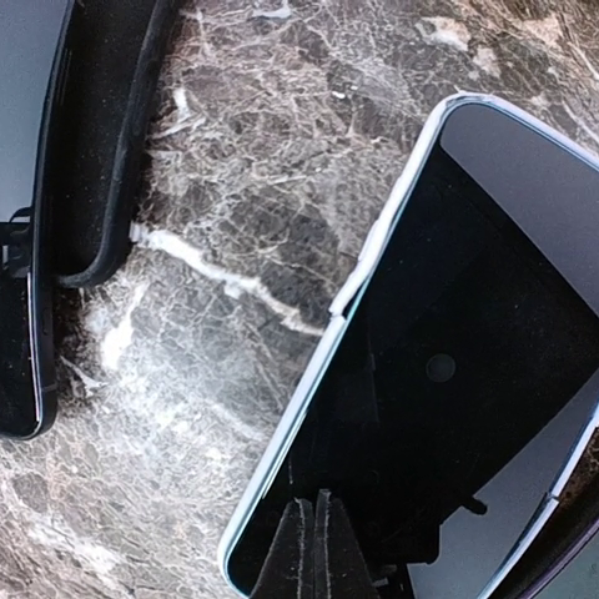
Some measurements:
left/right shift for the phone case near column 365, row 266: right 0.4 in
the phone case near column 365, row 266 ahead of fingertips along the gripper's pointing direction: 1.0 in
wrist cam up-down from the gripper's centerline to the phone case near column 365, row 266: up 2.1 in
